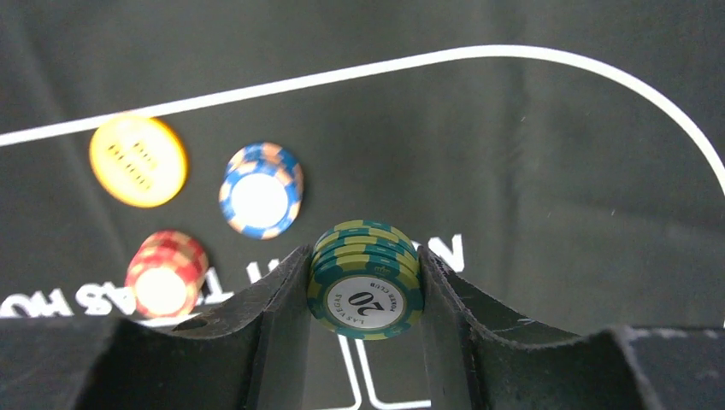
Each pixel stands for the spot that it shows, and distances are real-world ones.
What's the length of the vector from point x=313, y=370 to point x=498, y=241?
About 14.7 cm
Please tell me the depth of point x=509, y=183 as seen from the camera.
About 19.3 cm
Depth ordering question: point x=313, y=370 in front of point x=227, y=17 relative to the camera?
No
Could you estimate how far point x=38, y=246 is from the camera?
About 21.9 cm
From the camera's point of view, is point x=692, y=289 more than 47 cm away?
No
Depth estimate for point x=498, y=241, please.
About 20.6 cm
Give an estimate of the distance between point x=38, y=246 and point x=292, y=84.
About 18.5 cm
